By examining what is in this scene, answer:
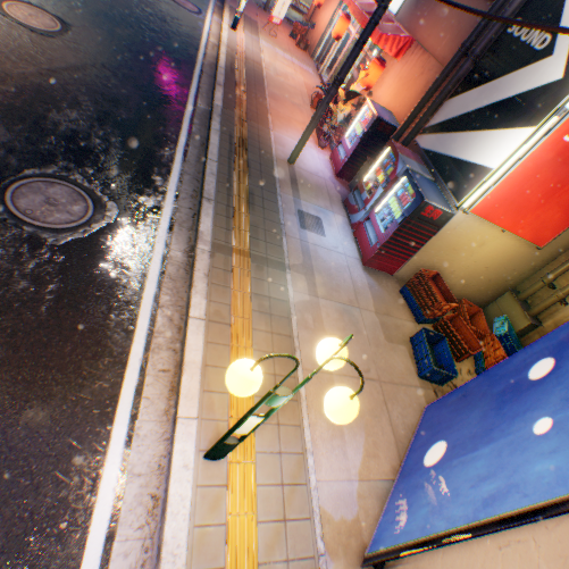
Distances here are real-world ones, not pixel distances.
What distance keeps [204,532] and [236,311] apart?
2731 millimetres

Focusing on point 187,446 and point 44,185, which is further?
point 44,185

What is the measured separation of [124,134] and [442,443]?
25.4 ft

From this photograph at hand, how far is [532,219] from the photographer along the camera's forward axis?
726 cm

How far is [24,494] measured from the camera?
3.58 m

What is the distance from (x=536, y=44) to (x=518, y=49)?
0.38 metres

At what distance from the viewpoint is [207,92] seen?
33.7ft

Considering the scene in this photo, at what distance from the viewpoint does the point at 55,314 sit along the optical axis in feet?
15.3

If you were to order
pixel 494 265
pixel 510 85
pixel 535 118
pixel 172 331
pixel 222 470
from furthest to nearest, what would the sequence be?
1. pixel 494 265
2. pixel 510 85
3. pixel 535 118
4. pixel 172 331
5. pixel 222 470

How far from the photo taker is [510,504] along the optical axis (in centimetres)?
297

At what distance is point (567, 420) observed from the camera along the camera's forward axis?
10.2ft

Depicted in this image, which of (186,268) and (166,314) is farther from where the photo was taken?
(186,268)

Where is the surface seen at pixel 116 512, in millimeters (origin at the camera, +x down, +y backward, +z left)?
(2160, -3788, 1579)

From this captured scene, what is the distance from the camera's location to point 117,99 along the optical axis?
315 inches

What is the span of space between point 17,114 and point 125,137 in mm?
1651

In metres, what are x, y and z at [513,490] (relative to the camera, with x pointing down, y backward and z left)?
(1.74, -3.06, -1.97)

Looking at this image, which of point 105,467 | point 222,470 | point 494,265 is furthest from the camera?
point 494,265

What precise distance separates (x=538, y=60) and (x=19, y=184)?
28.6ft

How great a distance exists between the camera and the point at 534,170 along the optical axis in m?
6.29

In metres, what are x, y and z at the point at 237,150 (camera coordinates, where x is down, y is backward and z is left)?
(-3.25, -8.68, 1.09)

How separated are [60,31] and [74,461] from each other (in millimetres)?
9534

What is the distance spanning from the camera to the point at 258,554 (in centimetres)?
390

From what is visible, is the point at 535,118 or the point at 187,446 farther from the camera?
the point at 535,118
